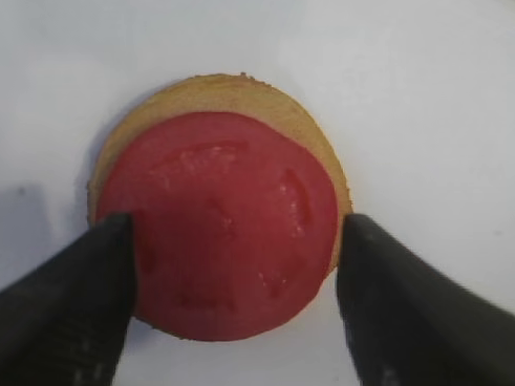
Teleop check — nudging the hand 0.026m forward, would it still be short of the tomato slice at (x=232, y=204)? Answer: Yes
